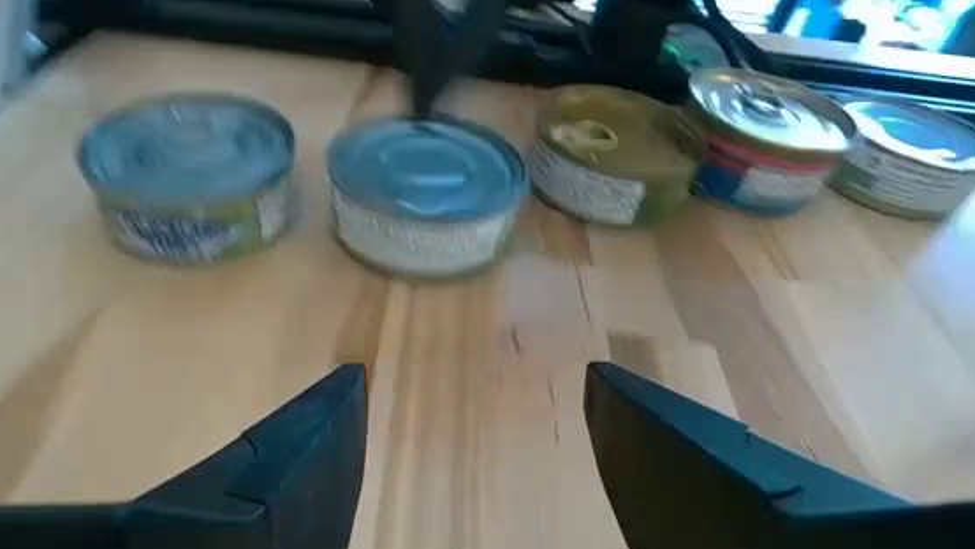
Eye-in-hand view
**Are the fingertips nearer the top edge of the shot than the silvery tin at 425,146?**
no

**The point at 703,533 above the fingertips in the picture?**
no

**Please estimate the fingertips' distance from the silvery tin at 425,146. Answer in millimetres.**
169

